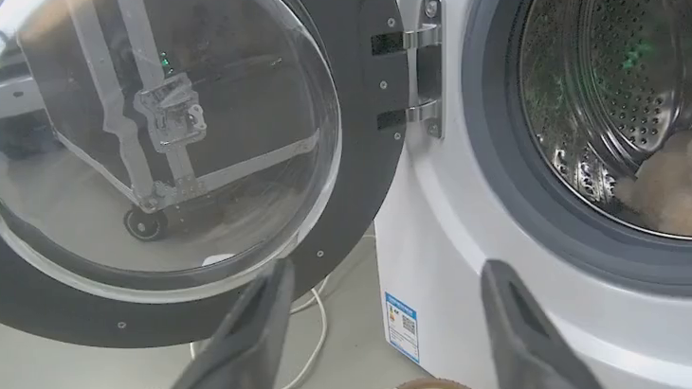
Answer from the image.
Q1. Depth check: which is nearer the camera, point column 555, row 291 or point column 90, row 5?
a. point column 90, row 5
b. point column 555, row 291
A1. a

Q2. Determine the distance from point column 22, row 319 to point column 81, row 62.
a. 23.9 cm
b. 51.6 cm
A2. a

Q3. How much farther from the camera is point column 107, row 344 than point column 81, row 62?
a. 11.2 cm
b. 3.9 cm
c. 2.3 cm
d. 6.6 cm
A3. a

